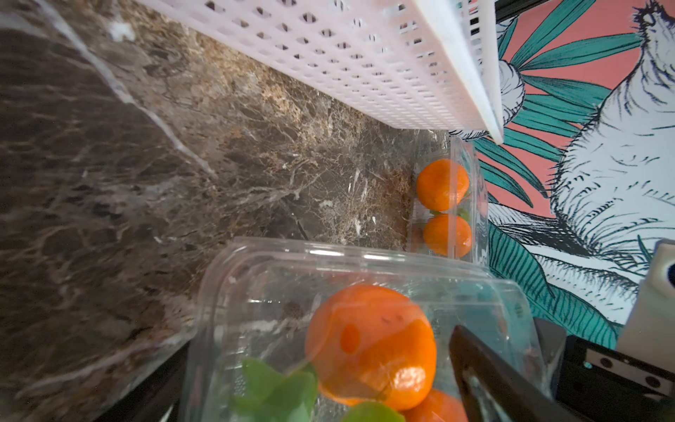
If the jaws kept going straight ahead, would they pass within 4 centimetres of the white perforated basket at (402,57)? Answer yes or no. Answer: no
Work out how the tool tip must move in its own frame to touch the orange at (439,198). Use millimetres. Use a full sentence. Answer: The hand-frame displacement from the fingertips to the orange at (439,198) is 135 millimetres to the right, 38 millimetres down and 204 millimetres forward.
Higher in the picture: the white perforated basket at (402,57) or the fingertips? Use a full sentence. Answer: In the picture, the white perforated basket at (402,57) appears higher than the fingertips.
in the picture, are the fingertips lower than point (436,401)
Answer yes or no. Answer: No.
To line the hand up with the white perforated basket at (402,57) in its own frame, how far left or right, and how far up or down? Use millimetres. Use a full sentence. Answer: The alignment correction needed for the white perforated basket at (402,57) in the gripper frame is 31 millimetres to the right and 95 millimetres up.
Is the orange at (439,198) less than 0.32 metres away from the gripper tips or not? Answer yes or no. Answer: yes
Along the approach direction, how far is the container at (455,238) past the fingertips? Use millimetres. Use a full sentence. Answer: The forward offset of the container at (455,238) from the gripper's fingertips along the gripper's pointing direction is 171 millimetres.
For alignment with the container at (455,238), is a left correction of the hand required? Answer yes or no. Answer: no
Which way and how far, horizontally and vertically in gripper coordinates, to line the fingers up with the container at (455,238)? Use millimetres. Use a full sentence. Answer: To center the container at (455,238) on the tool axis, the gripper moves 147 millimetres to the right and 71 millimetres down.
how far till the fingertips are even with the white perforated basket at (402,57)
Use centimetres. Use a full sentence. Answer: Along the gripper's pointing direction, the white perforated basket at (402,57) lies ahead of the fingertips by 5.7 centimetres.
